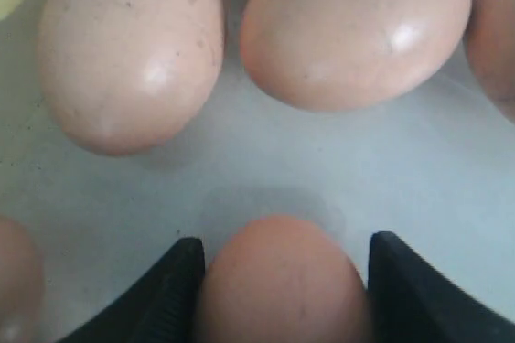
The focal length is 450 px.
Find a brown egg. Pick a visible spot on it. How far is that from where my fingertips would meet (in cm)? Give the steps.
Where the fingertips would meet: at (286, 269), depth ≈ 12.0 cm
Brown egg: at (351, 23), depth ≈ 9.5 cm
Ahead = object depth - fingertip depth = 9.5 - 12.0 = -2.5 cm
Right of the fingertips ≈ 1.3 cm
Down from the fingertips ≈ -5.9 cm
Straight-line distance = √(ahead² + right² + down²) = √((-2.5)² + 1.3² + (-5.9)²) = 6.5 cm
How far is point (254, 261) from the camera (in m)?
0.10
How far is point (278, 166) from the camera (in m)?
0.14
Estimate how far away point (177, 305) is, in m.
0.09
